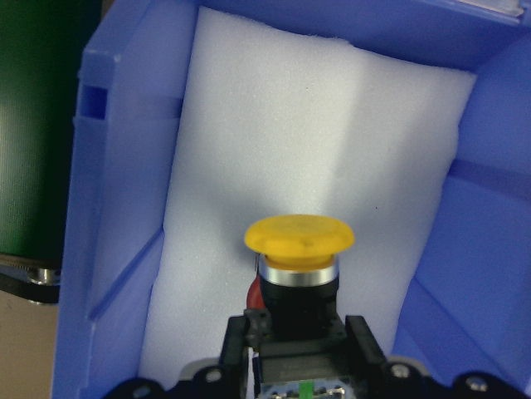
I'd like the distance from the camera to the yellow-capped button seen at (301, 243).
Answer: 150 mm
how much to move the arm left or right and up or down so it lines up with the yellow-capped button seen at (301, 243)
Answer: 2 mm to the right, 42 mm up
